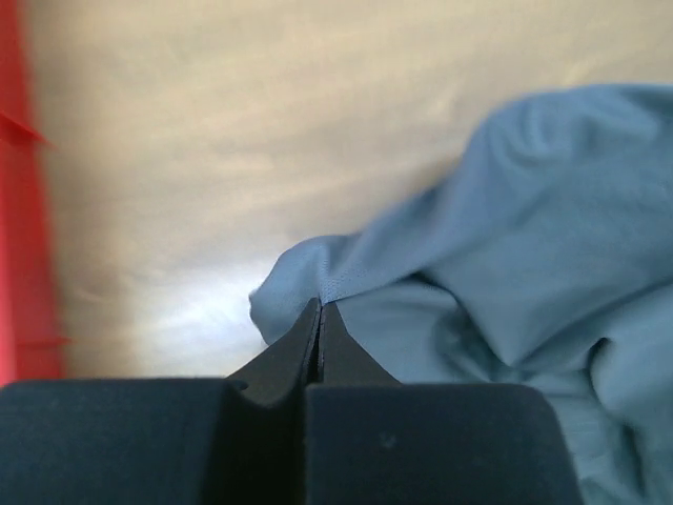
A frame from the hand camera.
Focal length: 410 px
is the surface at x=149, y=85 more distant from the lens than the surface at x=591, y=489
Yep
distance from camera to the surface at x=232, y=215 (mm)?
About 305 mm
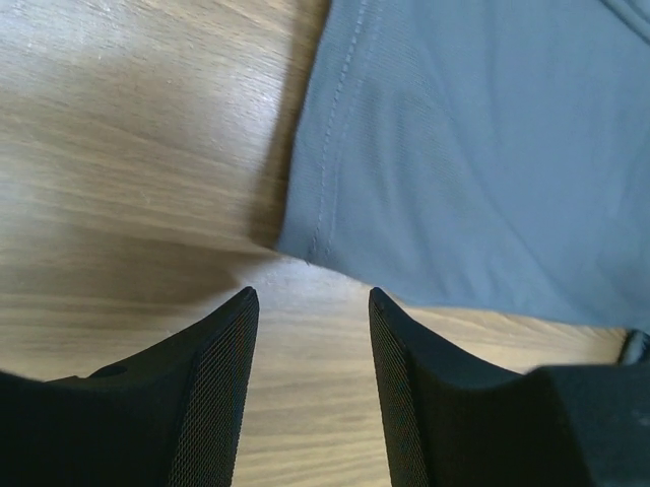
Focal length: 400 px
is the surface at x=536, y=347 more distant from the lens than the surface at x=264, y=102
Yep
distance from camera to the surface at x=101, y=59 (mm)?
About 114 mm
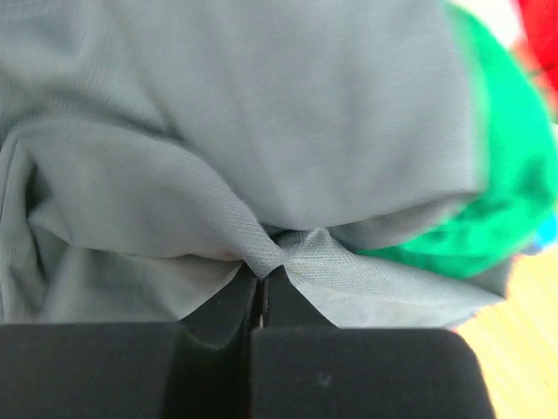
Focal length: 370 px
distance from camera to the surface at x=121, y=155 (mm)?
About 119 mm
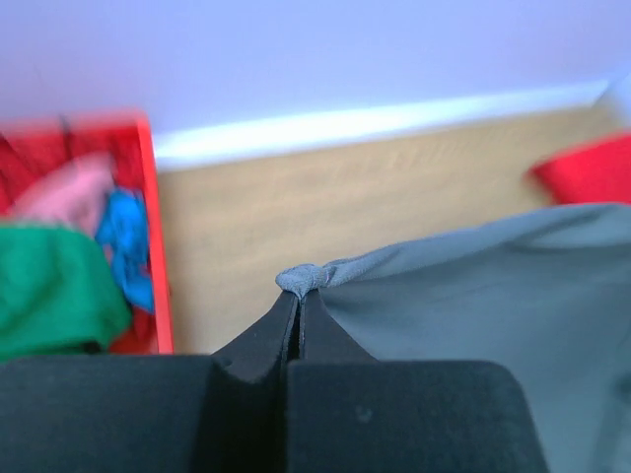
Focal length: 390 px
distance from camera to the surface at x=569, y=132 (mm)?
About 720 mm
